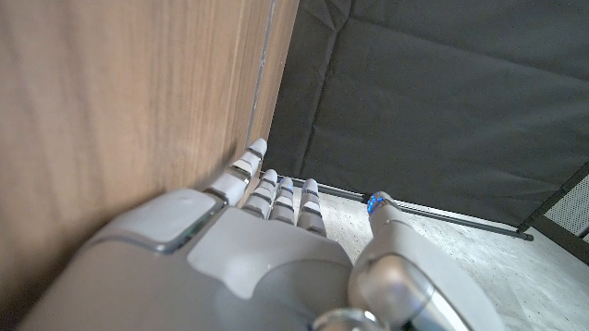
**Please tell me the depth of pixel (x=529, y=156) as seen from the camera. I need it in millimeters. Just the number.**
553

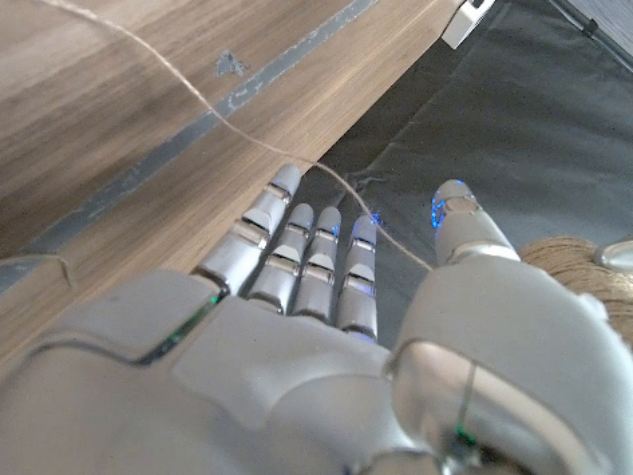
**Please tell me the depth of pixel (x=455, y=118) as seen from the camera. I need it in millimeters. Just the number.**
636

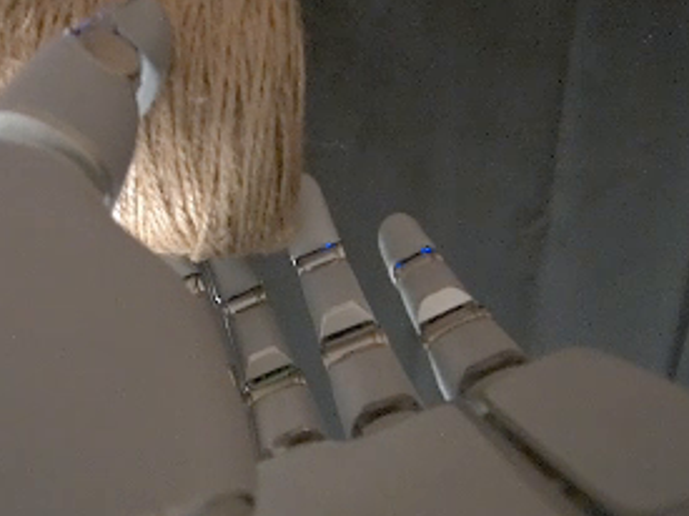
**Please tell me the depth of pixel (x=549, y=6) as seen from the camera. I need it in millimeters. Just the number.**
409

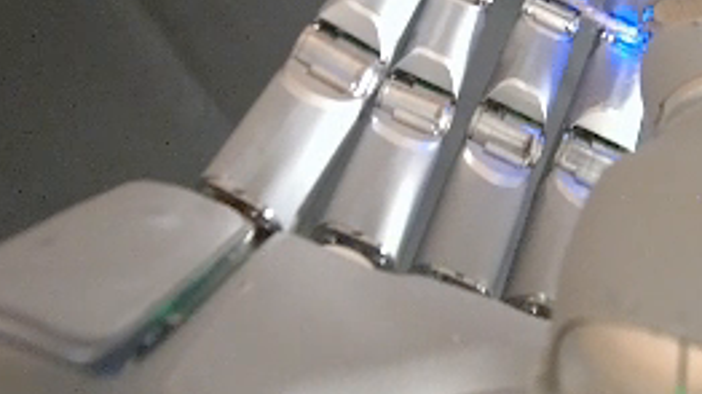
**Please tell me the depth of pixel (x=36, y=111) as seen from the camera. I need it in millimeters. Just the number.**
382

